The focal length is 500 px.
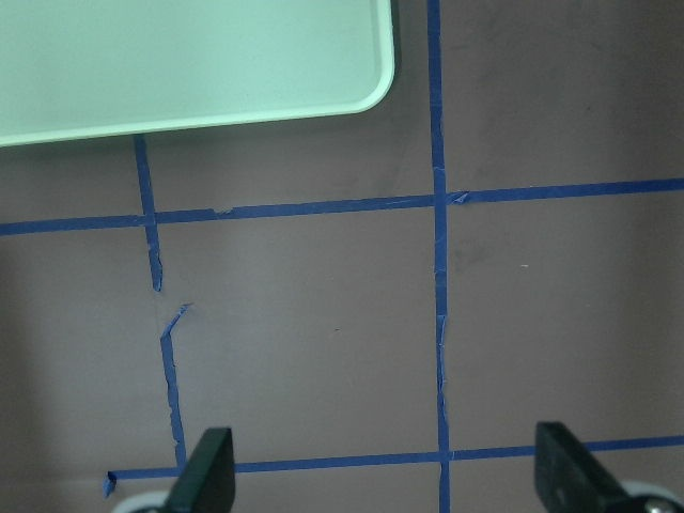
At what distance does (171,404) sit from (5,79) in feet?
0.986

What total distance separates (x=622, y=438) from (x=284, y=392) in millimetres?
315

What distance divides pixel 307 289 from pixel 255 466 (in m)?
0.178

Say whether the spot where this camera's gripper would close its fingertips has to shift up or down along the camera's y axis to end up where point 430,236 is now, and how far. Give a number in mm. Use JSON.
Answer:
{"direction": "up", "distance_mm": 76}

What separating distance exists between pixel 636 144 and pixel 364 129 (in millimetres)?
223

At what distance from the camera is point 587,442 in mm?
459

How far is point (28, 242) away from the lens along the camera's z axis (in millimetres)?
416

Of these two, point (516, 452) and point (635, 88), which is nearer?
point (635, 88)

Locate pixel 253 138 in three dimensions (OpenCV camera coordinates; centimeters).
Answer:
(-7.3, -9.7, 40.1)

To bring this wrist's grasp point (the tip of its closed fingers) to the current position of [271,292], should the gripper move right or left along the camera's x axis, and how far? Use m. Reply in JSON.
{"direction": "left", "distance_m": 0.074}

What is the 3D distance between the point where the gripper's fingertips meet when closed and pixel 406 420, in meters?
0.309

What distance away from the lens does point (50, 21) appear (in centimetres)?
38.0

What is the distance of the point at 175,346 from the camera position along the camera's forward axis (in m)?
0.436

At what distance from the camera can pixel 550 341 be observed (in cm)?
43.9

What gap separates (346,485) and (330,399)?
0.090m

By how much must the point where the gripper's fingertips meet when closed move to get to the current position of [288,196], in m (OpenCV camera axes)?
(-0.058, -0.109, 0.250)

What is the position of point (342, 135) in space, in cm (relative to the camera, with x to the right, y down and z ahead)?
(-0.1, -10.0, 40.1)

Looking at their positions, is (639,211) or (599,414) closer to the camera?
(639,211)

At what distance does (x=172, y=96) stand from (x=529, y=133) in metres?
0.287

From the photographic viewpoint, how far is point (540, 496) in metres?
0.143

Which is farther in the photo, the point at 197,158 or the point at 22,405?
the point at 22,405

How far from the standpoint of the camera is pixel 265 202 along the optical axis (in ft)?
1.351

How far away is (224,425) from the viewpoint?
0.452 metres

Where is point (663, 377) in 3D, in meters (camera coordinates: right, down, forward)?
(0.289, 0.108, 0.446)

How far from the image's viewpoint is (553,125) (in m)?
0.401
